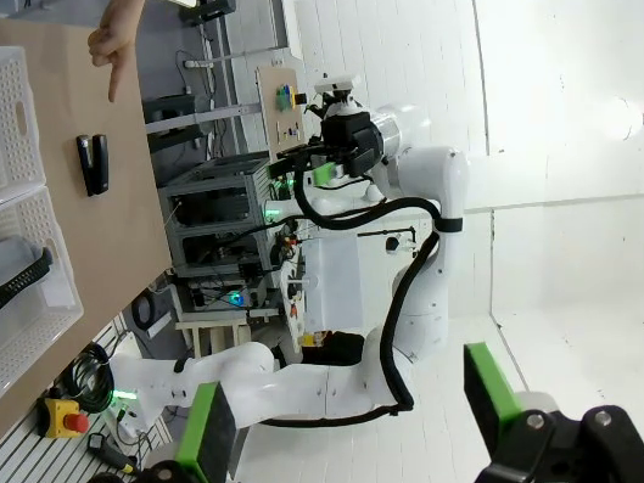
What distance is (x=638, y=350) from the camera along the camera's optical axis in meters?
2.884

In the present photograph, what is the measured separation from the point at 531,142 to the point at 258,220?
245.2 cm

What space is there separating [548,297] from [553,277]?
0.203m

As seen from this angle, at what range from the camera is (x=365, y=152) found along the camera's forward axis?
67.8cm

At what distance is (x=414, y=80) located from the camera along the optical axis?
3441 mm

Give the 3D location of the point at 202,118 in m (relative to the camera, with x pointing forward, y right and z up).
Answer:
(2.323, -0.660, 0.682)

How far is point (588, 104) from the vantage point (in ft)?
10.456

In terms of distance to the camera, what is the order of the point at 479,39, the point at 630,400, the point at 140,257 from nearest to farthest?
the point at 140,257 < the point at 630,400 < the point at 479,39

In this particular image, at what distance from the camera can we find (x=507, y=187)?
3577 millimetres

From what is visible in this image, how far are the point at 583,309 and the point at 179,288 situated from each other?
11.607 feet

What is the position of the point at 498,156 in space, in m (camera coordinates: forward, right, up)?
(3.506, 1.498, 0.728)

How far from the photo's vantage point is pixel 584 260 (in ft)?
11.924

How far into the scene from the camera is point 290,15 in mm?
2967

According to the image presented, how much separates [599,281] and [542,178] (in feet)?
3.987

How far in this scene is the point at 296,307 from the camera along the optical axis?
2556 mm

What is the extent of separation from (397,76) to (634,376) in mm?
3071

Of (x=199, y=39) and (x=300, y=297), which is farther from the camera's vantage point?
(x=199, y=39)

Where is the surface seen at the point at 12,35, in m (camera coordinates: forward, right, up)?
(0.562, -0.526, 0.352)

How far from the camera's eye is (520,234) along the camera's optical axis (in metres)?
3.684

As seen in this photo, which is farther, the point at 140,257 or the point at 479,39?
the point at 479,39

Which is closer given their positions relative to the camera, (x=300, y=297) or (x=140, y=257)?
(x=140, y=257)

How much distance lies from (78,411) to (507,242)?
145.21 inches

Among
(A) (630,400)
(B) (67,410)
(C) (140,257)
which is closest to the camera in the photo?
(B) (67,410)
